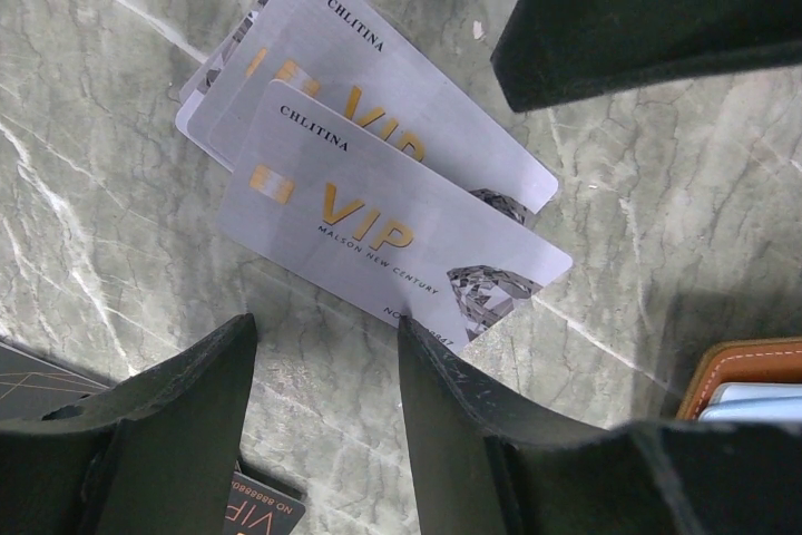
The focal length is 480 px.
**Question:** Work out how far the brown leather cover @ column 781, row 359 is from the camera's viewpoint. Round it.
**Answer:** 0.13 m

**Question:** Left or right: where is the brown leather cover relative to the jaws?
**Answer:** right

